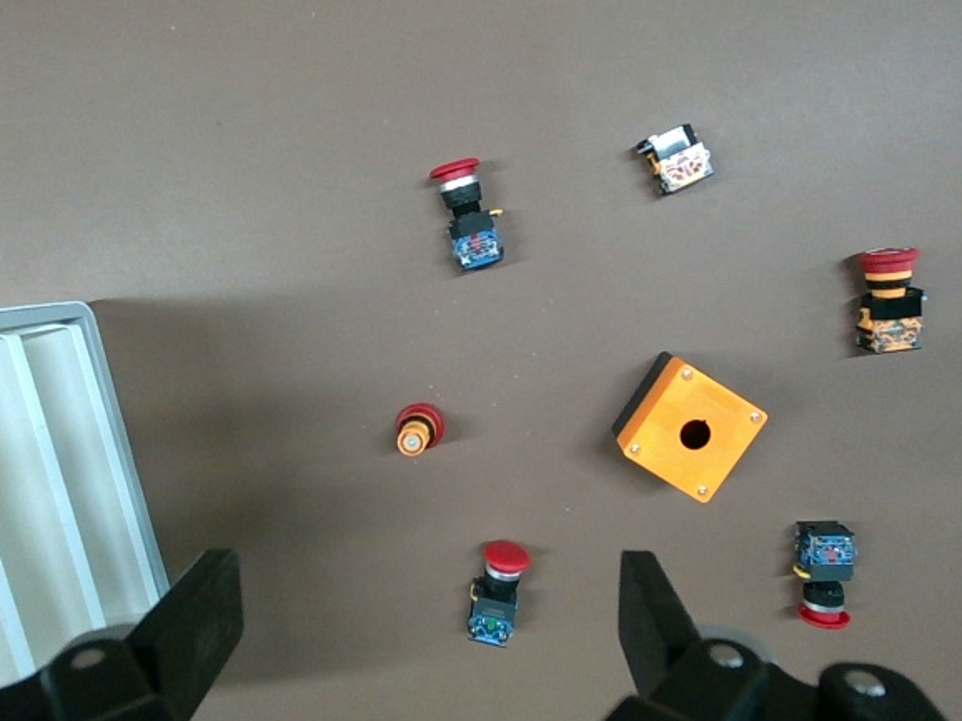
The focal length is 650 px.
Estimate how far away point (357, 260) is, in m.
0.503
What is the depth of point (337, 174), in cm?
49.4
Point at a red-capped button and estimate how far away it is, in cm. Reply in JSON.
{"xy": [503, 553], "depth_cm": 51.5}
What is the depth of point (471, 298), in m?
0.504
